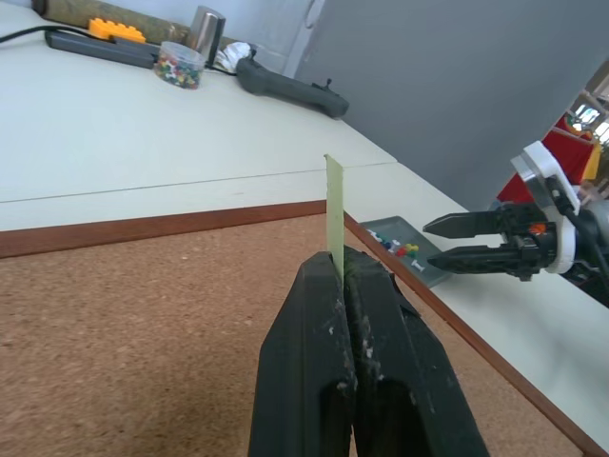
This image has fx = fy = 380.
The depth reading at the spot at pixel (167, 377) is one hundred sixty-eight millimetres.
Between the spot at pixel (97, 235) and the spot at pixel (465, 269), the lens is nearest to the spot at pixel (97, 235).
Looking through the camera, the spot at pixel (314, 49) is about nine hundred sixteen millimetres away.
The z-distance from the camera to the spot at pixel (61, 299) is one hundred seventy-seven millimetres.
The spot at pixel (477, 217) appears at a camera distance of three hundred seventy-seven millimetres.
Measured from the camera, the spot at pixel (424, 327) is sixty-six millimetres away.
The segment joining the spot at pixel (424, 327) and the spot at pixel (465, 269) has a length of three hundred sixteen millimetres.
